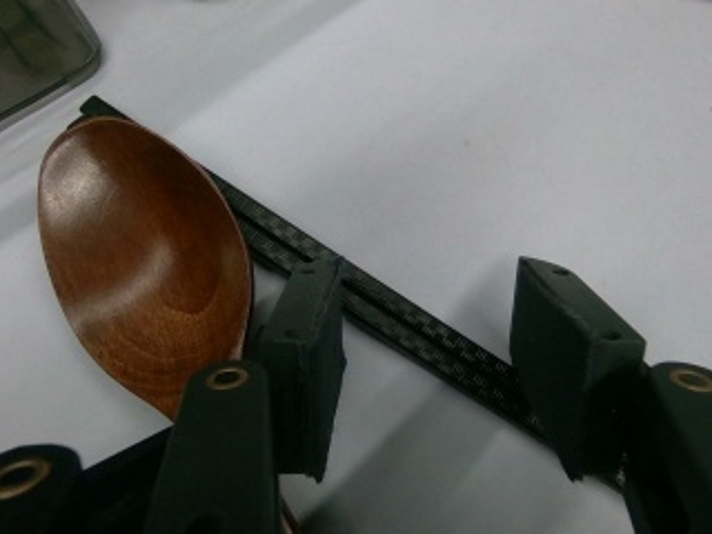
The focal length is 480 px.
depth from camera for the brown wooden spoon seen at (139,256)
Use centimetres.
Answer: I'd say 10.7 centimetres.
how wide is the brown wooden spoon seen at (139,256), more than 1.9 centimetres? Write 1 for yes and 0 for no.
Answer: 1
